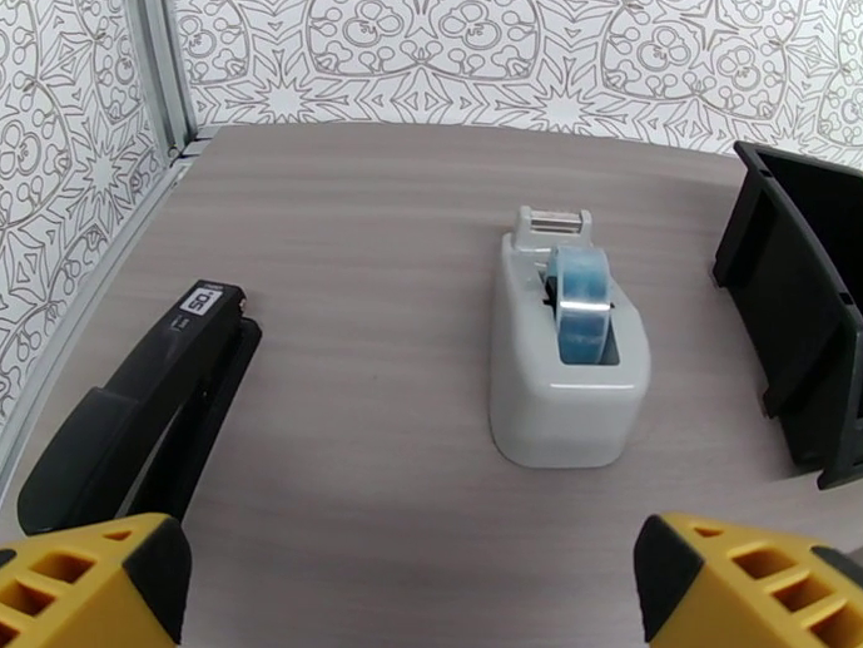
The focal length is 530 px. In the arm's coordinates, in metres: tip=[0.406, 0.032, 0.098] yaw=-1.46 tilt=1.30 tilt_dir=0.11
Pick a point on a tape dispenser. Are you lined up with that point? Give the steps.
Tape dispenser: pixel (568, 336)
Spot straight below the gripper: (402, 644)
Error right in the picture ≈ 0.060 m
Error up in the picture ≈ 0.093 m
Picture right, in the arm's axes = (cos(yaw), sin(yaw)) = (cos(-1.46), sin(-1.46)) = (0.111, -0.994)
Picture up, in the arm's axes = (-sin(yaw), cos(yaw)) = (0.994, 0.111)
Move = error right × picture right + error up × picture up = 0.060 × (0.111, -0.994) + 0.093 × (0.994, 0.111) = (0.099, -0.049) m
New position = tip + move = (0.406, 0.032) + (0.099, -0.049) = (0.505, -0.017) m
Distance to move = √(0.099² + (-0.049)²) = 0.110 m
Lined up (within 0.02 m)? 0.110 ≥ 0.02, so no
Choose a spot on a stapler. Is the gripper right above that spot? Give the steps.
Stapler: pixel (145, 420)
Spot straight below the gripper: (402, 644)
Error right in the picture ≈ -0.086 m
Error up in the picture ≈ 0.059 m
Picture right, in the arm's axes = (cos(yaw), sin(yaw)) = (cos(-1.46), sin(-1.46)) = (0.111, -0.994)
Picture up, in the arm's axes = (-sin(yaw), cos(yaw)) = (0.994, 0.111)
Move = error right × picture right + error up × picture up = -0.086 × (0.111, -0.994) + 0.059 × (0.994, 0.111) = (0.049, 0.092) m
New position = tip + move = (0.406, 0.032) + (0.049, 0.092) = (0.455, 0.124) m
Distance to move = √(0.049² + 0.092²) = 0.104 m
Lined up (within 0.02 m)? 0.104 ≥ 0.02, so no
